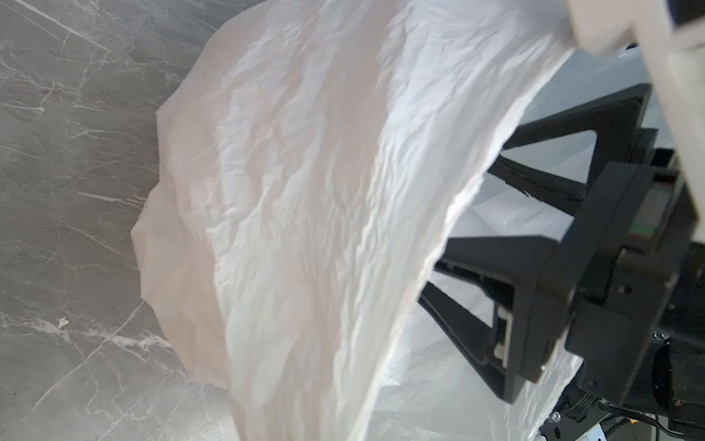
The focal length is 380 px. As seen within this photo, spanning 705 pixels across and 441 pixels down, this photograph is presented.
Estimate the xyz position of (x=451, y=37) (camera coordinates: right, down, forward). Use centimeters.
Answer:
(2.6, -4.6, 11.5)

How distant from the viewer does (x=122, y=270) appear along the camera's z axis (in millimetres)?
268

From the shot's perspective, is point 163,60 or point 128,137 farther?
point 163,60

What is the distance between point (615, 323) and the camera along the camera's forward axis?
0.14m

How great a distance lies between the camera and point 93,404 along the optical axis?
24.1 cm

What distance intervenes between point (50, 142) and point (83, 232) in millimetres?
70

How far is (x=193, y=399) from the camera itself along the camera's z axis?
27.0 cm

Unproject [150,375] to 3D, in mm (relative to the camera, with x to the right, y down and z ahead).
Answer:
(-153, 109, 261)

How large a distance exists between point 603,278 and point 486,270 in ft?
0.11

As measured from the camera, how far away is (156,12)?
32.5 centimetres

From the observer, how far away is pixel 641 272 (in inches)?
5.06

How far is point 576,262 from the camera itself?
5.27 inches

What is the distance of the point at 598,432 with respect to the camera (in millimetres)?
430

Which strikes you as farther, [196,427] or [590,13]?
[196,427]

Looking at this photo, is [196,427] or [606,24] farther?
[196,427]

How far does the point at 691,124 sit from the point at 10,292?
1.169 ft

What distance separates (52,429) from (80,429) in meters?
0.02

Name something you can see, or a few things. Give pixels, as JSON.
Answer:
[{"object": "thin white film", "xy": [319, 187]}]
